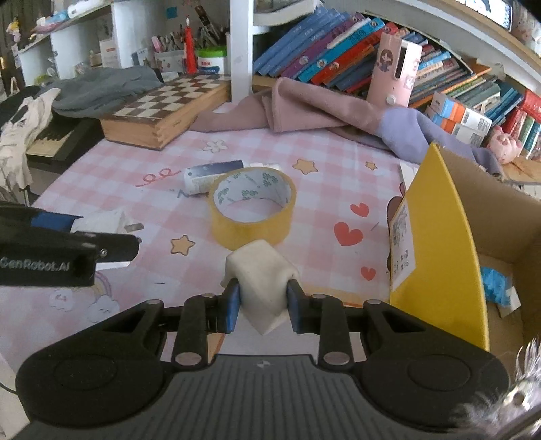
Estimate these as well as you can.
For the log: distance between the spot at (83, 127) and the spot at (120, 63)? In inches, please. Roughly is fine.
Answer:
Estimated: 13 inches.
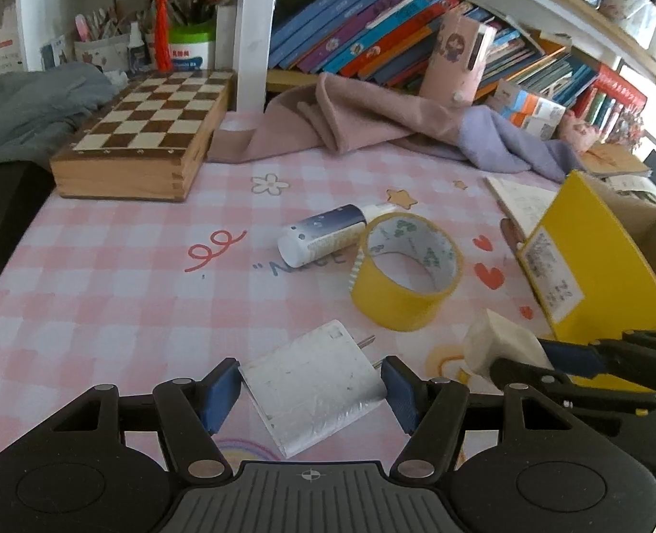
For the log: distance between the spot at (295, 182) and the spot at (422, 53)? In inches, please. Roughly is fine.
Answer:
Estimated: 14 inches.
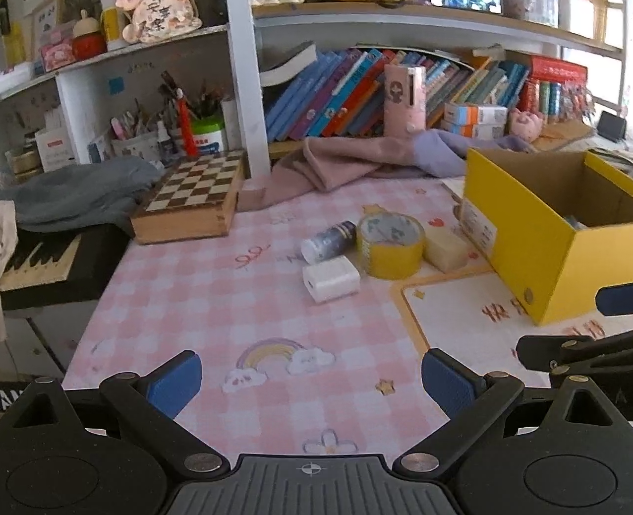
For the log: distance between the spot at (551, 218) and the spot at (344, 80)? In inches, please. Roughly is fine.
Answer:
Estimated: 22 inches.
